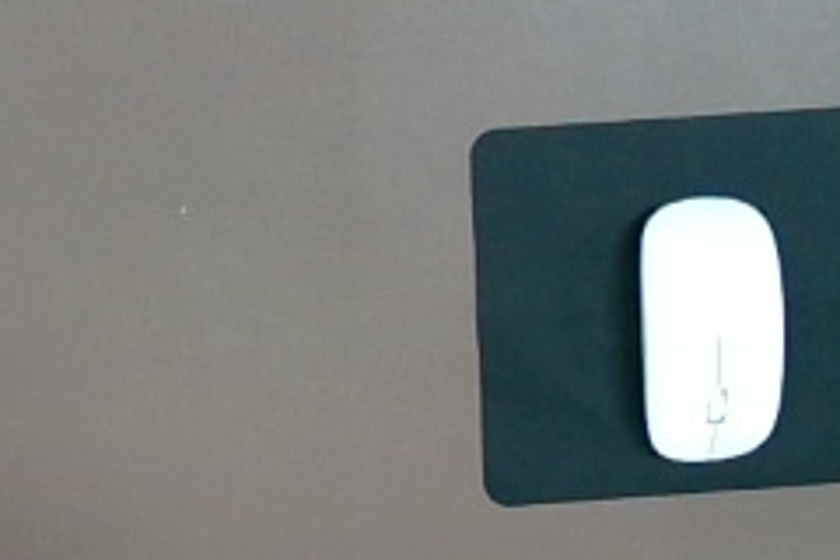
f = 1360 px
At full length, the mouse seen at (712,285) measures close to 111 mm.
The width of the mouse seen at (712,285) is 59 mm.
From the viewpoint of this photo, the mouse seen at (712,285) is 566 mm away.
